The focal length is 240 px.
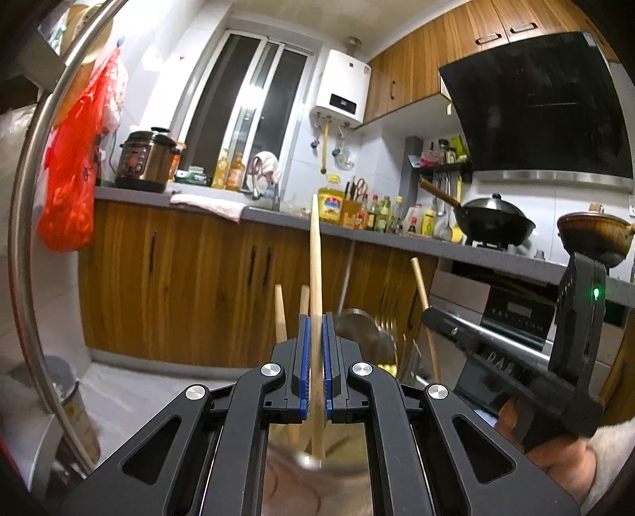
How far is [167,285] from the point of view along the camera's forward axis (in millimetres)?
813

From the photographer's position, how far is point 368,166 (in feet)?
4.929

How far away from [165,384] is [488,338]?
45.30 inches

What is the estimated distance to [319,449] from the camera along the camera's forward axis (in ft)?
0.279

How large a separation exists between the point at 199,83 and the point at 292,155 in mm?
906

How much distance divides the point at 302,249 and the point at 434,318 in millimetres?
844

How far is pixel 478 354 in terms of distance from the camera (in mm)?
114

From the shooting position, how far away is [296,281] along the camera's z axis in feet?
3.365

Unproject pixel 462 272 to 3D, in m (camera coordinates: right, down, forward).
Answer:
(0.441, 0.032, 0.654)

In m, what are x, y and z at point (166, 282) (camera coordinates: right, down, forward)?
(-0.585, 0.077, 0.809)

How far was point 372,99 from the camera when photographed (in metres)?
1.358

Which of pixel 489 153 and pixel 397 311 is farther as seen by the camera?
pixel 489 153

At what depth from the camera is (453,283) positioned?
0.602 meters

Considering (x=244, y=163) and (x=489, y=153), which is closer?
(x=489, y=153)

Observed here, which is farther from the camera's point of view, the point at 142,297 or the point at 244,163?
the point at 244,163

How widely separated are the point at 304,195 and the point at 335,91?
748 mm

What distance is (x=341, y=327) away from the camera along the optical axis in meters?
0.145

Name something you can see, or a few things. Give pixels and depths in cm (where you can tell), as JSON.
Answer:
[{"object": "metal spoon", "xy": [359, 330], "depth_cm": 14.6}, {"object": "wooden chopstick", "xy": [314, 254]}, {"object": "wok", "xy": [496, 224], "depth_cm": 67.8}, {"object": "grey counter", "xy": [278, 216], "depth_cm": 92.1}, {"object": "steel holder", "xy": [318, 461], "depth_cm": 8.3}, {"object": "pressure cooker", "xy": [145, 161], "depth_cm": 74.9}]
